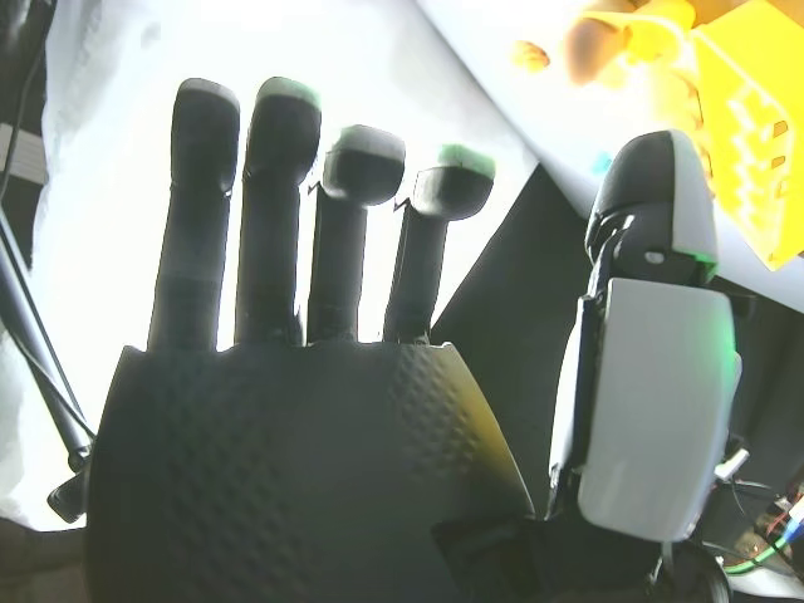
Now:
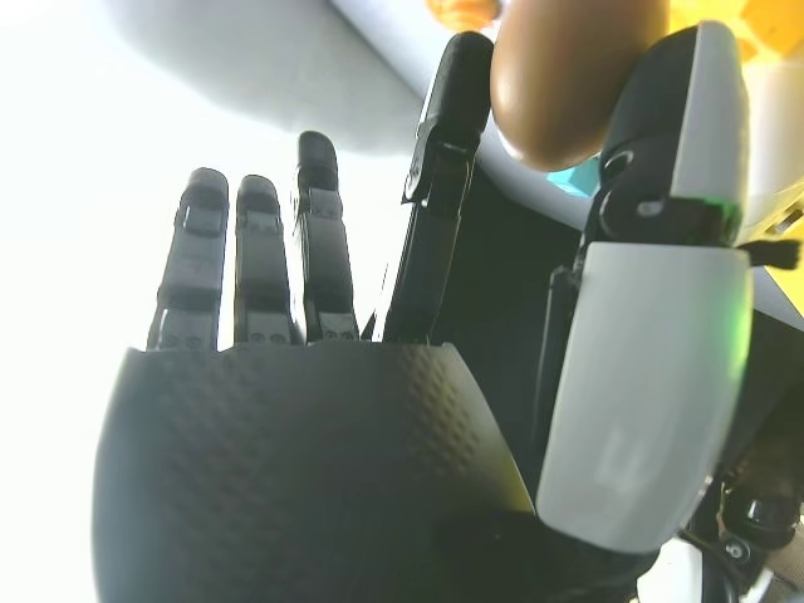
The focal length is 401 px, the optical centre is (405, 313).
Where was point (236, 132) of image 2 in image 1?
[398, 124]
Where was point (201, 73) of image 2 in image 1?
[389, 89]
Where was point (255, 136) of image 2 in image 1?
[407, 128]
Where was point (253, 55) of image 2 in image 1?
[415, 83]
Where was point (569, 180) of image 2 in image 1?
[600, 169]
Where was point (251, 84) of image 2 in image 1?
[411, 99]
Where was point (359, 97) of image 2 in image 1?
[469, 115]
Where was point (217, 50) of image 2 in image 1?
[399, 78]
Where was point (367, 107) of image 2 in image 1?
[473, 122]
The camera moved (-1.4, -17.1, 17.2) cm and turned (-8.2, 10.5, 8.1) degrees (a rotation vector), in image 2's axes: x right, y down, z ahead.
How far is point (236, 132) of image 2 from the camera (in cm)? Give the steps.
Match in image 1: (398, 124)
Lens distortion: small
Corrected for the turn = (398, 124) rotated by (8.2, -10.5, -8.1) degrees = (285, 50)
Shift in y = 50 − 132 = -82 px
Pixels from centre = 50 − 313 = -263 px
Depth = (focal length × move down − pixels from centre × move ahead) ÷ shift = (401 × (-17.1) − (-263) × 17.2) ÷ (-82) = (-6857.1 − (-4523.6)) ÷ (-82) = -2333.5 ÷ (-82) = 28.5 cm
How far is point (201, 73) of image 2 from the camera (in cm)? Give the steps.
Match in image 1: (389, 89)
Lens distortion: too large to triangulate
Depth by eye ≈ 24.6 cm
